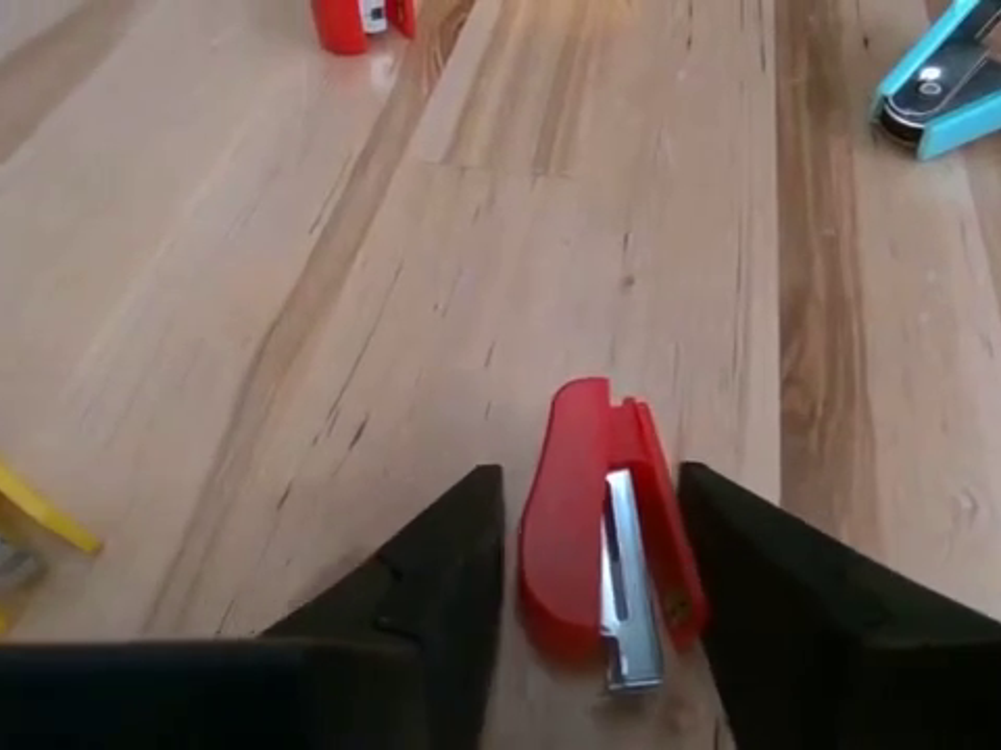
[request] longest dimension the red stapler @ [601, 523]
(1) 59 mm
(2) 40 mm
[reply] (2) 40 mm
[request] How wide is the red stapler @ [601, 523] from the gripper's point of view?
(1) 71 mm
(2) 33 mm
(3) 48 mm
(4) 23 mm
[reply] (4) 23 mm
